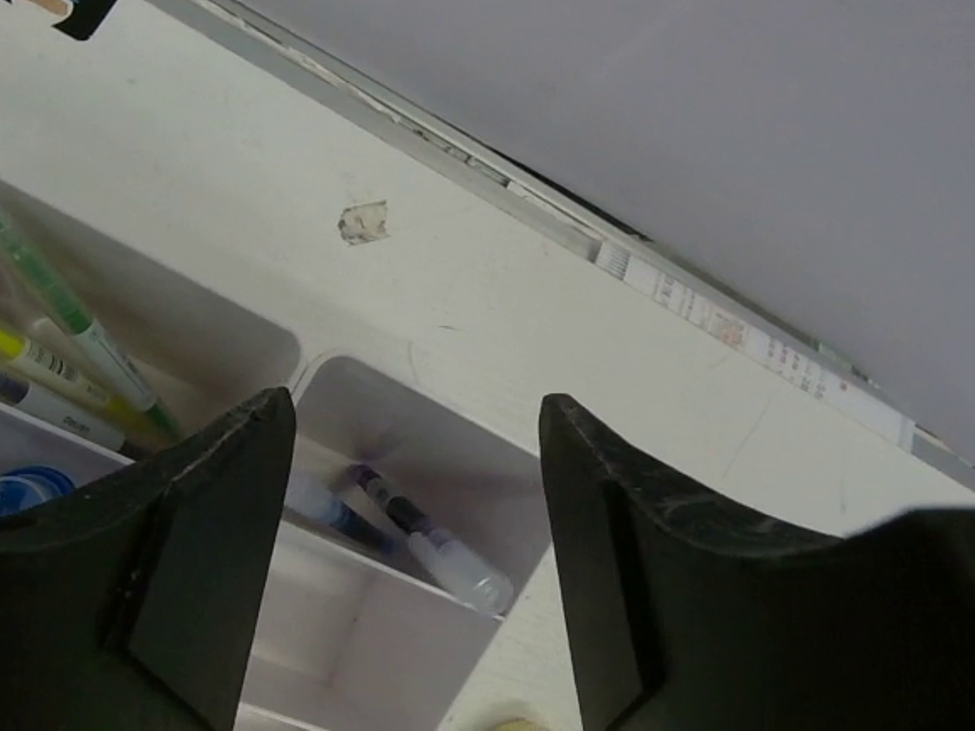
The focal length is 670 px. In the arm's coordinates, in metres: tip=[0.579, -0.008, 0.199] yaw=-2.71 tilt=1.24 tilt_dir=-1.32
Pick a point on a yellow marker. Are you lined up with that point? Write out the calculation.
Yellow marker: pixel (29, 363)
Spot straight below the gripper: (253, 474)
Gap right in the picture ≈ -0.085 m
Gap up in the picture ≈ 0.019 m
Picture right, in the arm's axes = (cos(yaw), sin(yaw)) = (cos(-2.71), sin(-2.71)) = (-0.908, -0.418)
Picture up, in the arm's axes = (-sin(yaw), cos(yaw)) = (0.418, -0.908)
Move = gap right × picture right + gap up × picture up = -0.085 × (-0.908, -0.418) + 0.019 × (0.418, -0.908) = (0.085, 0.018) m
Goal = tip + move = (0.579, -0.008) + (0.085, 0.018) = (0.664, 0.010) m
Distance to move = √(0.085² + 0.018²) = 0.087 m
Lined up (within 0.02 m)? 0.087 ≥ 0.02, so no
